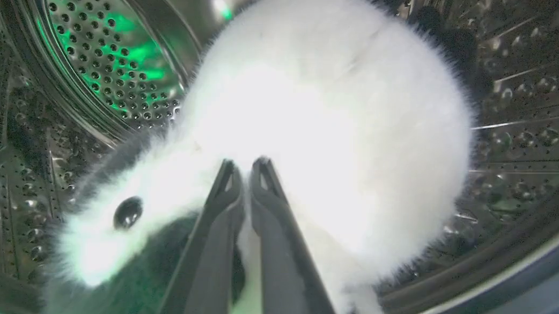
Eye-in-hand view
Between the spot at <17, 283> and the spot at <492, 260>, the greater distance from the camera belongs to the spot at <492, 260>.
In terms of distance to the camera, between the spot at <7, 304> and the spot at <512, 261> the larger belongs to the spot at <512, 261>.
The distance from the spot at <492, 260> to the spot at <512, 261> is 1 cm.
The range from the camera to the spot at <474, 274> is 15 cm.
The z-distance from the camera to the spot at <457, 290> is 15 cm.
